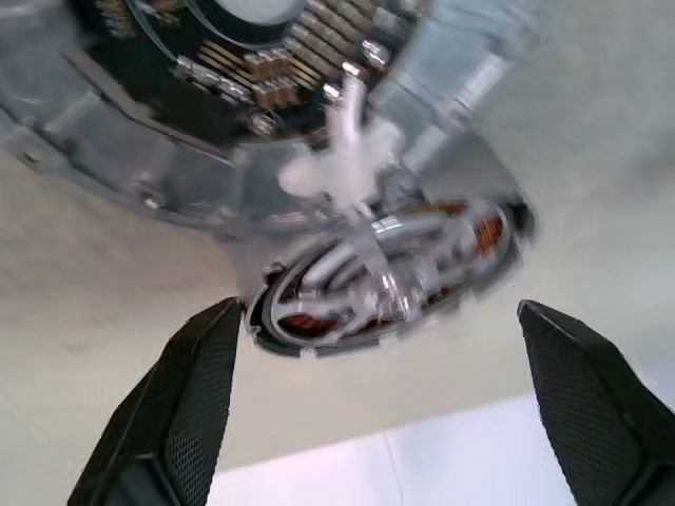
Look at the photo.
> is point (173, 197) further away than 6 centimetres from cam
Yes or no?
yes
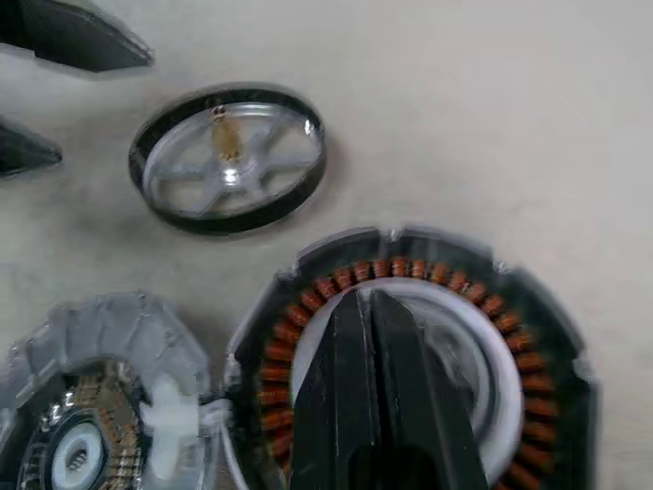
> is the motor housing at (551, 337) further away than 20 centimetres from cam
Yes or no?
no
